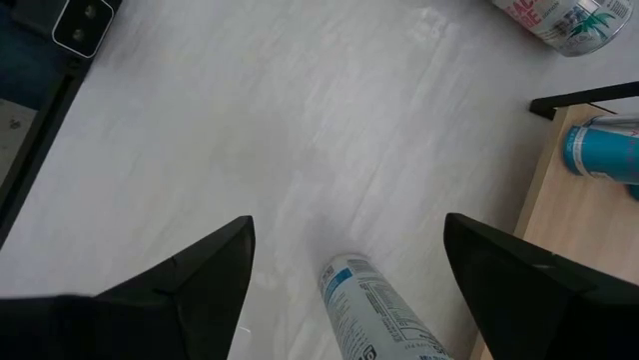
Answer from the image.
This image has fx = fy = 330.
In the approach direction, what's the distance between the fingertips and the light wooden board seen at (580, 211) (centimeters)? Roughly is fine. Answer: It's 16 centimeters.
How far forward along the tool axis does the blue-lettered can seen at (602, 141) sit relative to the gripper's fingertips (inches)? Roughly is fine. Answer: The blue-lettered can seen at (602, 141) is 6 inches ahead.
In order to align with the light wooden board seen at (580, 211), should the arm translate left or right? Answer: Right, judging by the image.
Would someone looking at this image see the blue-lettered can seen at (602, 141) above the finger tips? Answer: Yes.
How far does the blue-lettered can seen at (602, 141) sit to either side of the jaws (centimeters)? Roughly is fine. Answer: 20 centimeters right to line up with the blue-lettered can seen at (602, 141).
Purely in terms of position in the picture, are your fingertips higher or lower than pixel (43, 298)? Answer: In the picture, the fingertips appear higher than pixel (43, 298).
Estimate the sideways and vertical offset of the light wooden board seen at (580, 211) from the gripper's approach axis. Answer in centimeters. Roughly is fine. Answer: The in-plane displacement from the gripper axis to the light wooden board seen at (580, 211) amounts to 22 centimeters right and 7 centimeters down.
